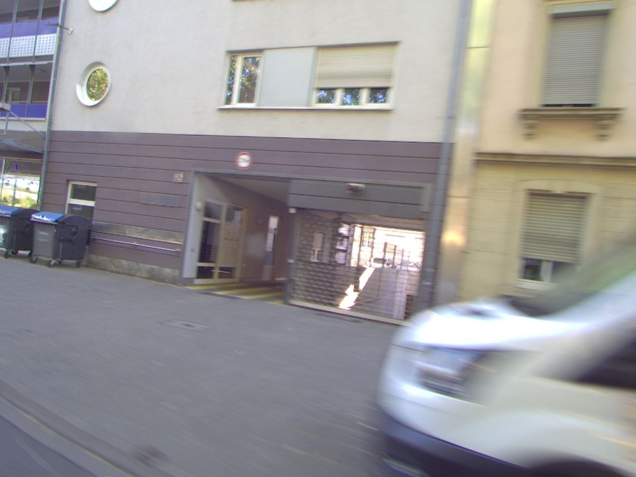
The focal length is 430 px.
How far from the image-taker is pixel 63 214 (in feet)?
42.1

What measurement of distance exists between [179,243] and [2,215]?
17.9ft

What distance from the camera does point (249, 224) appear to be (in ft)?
46.3

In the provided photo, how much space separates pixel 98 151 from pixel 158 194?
261cm

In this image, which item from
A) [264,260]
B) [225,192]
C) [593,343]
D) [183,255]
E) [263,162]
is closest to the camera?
[593,343]

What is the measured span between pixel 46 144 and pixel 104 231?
3.53 metres

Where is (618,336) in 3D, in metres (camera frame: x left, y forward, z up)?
(-1.27, 1.83, -0.40)

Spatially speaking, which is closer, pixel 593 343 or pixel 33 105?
pixel 593 343

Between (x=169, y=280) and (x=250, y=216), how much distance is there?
12.4ft

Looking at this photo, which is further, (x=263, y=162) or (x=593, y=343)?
(x=263, y=162)

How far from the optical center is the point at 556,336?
6.35 ft

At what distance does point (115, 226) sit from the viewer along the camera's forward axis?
12.1 m

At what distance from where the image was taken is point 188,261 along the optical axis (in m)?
11.3

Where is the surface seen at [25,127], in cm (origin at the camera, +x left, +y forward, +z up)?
(945, 1367, 343)

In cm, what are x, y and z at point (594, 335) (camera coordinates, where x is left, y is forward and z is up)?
(-119, 187, -41)

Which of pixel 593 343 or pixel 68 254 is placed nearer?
pixel 593 343

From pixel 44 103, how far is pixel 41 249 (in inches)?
202

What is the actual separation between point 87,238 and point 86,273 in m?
1.15

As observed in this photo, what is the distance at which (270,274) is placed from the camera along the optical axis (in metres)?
16.2

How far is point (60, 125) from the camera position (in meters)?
13.1

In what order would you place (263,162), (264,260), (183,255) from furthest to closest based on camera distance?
(264,260) → (183,255) → (263,162)

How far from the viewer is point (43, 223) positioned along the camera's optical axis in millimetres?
11305

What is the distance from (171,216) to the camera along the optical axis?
37.2ft
